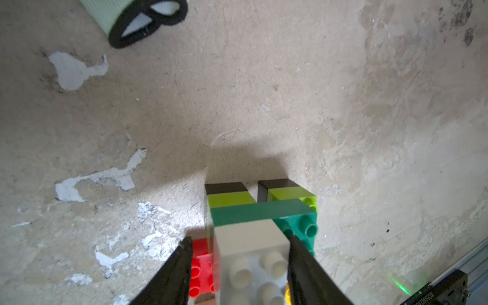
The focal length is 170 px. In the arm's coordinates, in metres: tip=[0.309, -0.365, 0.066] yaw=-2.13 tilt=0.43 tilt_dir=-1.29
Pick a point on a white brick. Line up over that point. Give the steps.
White brick: at (250, 245)
Spot straight below the gripper: (242, 246)
Offset right in the picture ≈ -0.001 m
Offset up in the picture ≈ 0.015 m
Picture right, in the arm's axes = (cos(yaw), sin(yaw)) = (cos(-2.13), sin(-2.13)) = (-0.531, -0.848)
Picture up, in the arm's axes = (-sin(yaw), cos(yaw)) = (0.848, -0.531)
Move = offset right × picture right + offset up × picture up = -0.001 × (-0.531, -0.848) + 0.015 × (0.848, -0.531) = (0.013, -0.007) m
Goal = tip + move = (0.309, -0.365) + (0.013, -0.007) = (0.322, -0.372) m
Distance to move = √(0.013² + (-0.007)²) = 0.015 m
Lined up before moving (within 0.02 m)? 0.015 < 0.02, so yes
